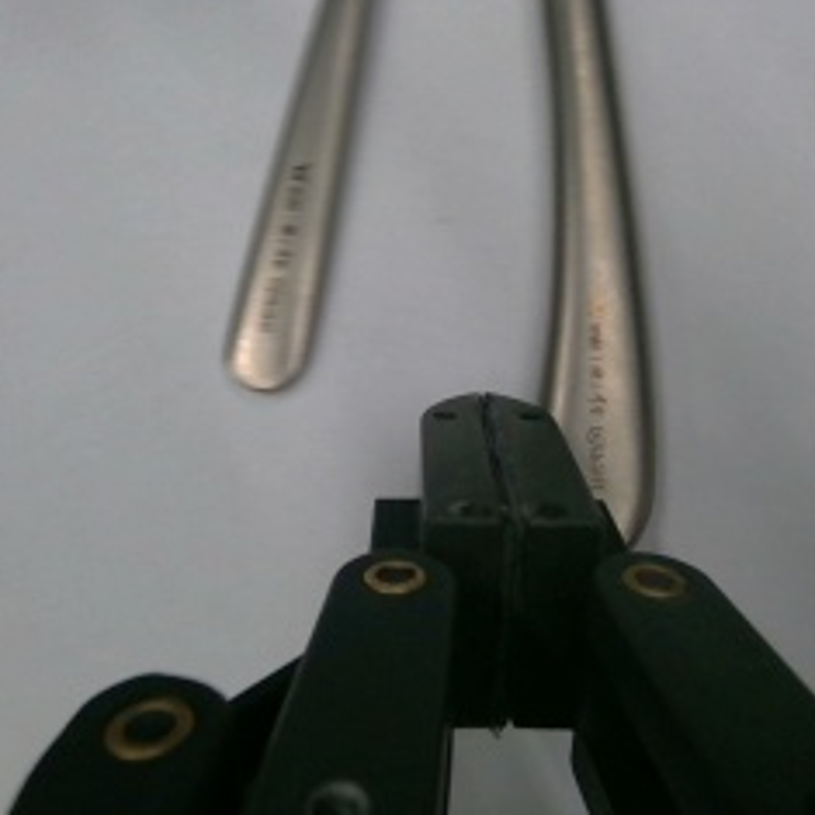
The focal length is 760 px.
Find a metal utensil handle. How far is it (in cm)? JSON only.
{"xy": [275, 313], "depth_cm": 12.3}
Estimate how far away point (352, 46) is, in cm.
13.4
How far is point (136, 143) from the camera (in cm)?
13.5
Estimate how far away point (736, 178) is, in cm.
12.4
